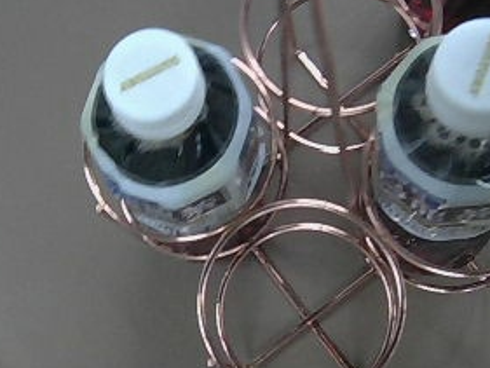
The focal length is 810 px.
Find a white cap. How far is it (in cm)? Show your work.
Position in the image: (154, 84)
Opposite edges: (133, 34), (175, 135)
Size in the image = √((175 − 133)² + (135 − 34)²) = 109 px
Physical size ≈ 4.0 cm
Depth = focal length × physical size ÷ size in the image = 810 × 4.0 ÷ 109 = 29.7 cm
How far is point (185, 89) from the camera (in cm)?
29.4
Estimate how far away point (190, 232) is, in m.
0.378
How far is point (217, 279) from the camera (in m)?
0.464
